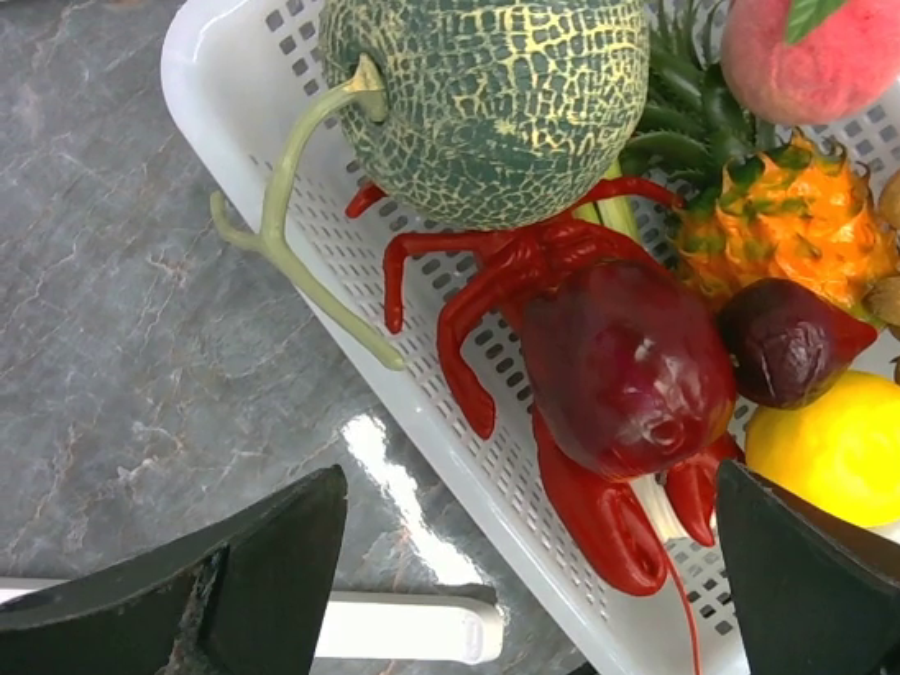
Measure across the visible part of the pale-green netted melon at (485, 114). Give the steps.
Actual span ≈ 10.7 cm
Edge pixels: (340, 114), (639, 114)
Span in the image = 639 − 340 = 299 px
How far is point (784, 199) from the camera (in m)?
0.273
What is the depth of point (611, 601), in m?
0.290
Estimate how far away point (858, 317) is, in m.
0.275
